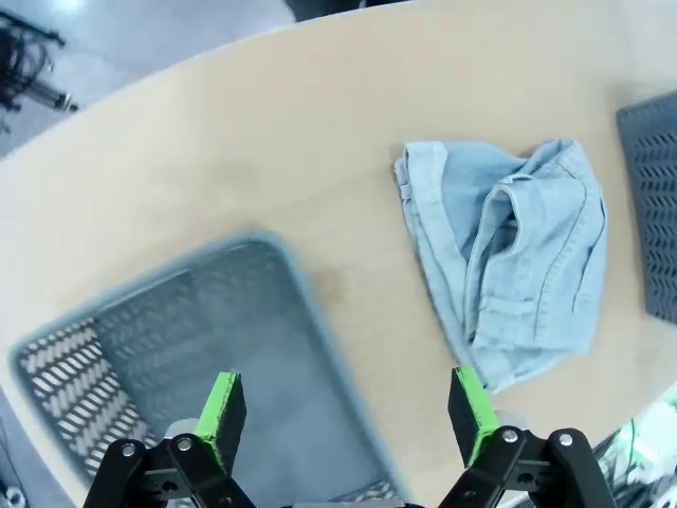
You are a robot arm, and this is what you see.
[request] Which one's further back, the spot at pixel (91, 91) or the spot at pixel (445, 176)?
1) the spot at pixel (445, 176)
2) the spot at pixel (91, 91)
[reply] 2) the spot at pixel (91, 91)
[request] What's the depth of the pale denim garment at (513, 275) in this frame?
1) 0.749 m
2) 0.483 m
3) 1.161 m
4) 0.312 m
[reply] 4) 0.312 m
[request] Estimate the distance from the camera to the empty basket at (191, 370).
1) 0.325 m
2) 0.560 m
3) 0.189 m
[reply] 1) 0.325 m
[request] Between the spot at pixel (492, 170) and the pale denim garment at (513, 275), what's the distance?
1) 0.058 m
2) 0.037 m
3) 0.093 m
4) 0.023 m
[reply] 3) 0.093 m
